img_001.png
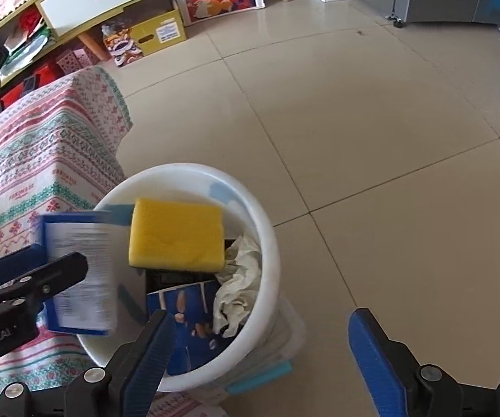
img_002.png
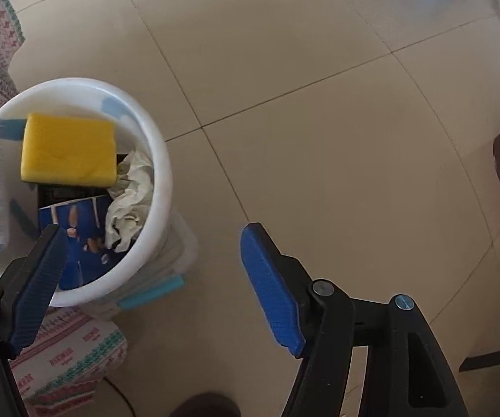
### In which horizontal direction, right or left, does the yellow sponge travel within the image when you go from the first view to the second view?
left

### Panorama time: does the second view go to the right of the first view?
yes

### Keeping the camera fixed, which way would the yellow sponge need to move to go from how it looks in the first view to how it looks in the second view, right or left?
left

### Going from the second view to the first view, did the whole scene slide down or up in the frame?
down

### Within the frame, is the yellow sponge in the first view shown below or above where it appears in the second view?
below

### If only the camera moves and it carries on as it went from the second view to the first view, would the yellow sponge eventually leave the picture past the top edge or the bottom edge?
the bottom edge

